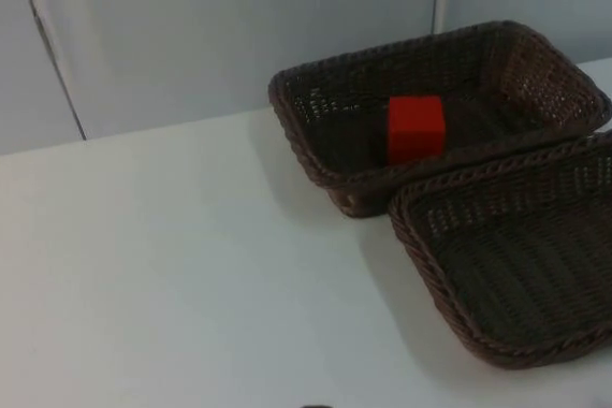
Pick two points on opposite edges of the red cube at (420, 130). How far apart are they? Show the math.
Actual size ≈ 5.1 cm
Endpoints: (388, 130), (445, 130)
Size in pixels = 445 - 388 = 57 px
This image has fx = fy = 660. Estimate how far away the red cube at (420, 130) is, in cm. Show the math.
Depth = focal length * actual size / size in pixels = 660 * 5.1 / 57 = 59.1 cm
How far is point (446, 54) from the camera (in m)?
0.70
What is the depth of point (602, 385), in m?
0.49
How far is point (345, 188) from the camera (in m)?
0.56
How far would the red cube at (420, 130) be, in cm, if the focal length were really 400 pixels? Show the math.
Depth = focal length * actual size / size in pixels = 400 * 5.1 / 57 = 35.8 cm
